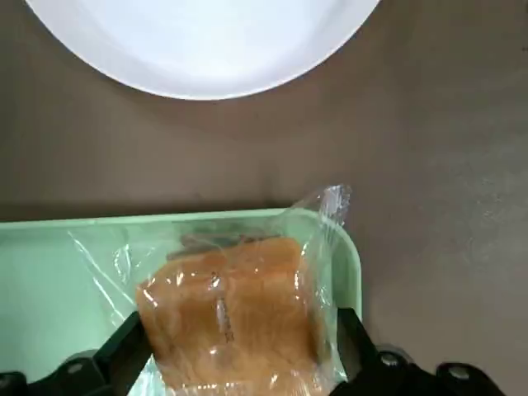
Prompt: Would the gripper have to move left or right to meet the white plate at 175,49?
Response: Easy: left.

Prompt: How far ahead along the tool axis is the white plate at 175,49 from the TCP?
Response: Approx. 0.8 inches.

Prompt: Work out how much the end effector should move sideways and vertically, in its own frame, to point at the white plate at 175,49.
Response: You'd move 1.4 inches to the left and 5.1 inches up.

